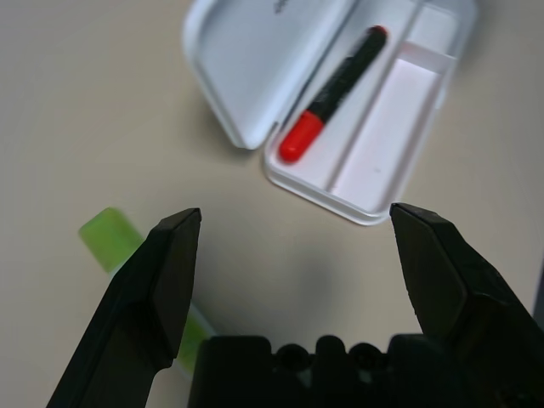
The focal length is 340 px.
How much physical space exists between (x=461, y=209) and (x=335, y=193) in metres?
0.080

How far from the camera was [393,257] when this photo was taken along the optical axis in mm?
195

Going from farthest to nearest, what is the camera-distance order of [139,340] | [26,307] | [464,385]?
[26,307]
[139,340]
[464,385]

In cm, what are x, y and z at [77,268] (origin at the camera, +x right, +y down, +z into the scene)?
(-10.8, 3.5, 18.6)

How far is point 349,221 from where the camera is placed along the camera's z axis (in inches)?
7.90

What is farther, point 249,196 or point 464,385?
point 249,196

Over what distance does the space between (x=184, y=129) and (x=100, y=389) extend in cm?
17.6

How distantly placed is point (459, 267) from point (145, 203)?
170 millimetres

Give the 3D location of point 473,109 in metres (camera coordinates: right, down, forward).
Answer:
(0.141, -0.067, 0.235)

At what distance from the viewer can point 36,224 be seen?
192 millimetres

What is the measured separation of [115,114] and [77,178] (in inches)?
1.91

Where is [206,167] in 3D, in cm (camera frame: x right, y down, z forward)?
(-4.1, -2.3, 20.9)

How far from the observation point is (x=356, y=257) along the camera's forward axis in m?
0.194

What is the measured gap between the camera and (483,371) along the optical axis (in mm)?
71

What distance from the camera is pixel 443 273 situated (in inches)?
3.33

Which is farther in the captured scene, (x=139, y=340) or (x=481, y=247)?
(x=481, y=247)

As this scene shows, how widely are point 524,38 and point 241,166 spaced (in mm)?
244

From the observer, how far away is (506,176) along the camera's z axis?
217 millimetres

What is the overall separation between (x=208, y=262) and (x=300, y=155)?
8.5cm

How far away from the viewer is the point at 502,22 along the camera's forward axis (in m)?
0.266

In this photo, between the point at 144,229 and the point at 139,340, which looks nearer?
the point at 139,340

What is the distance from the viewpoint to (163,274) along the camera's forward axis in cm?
8.7

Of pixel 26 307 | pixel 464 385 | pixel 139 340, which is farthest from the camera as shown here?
pixel 26 307
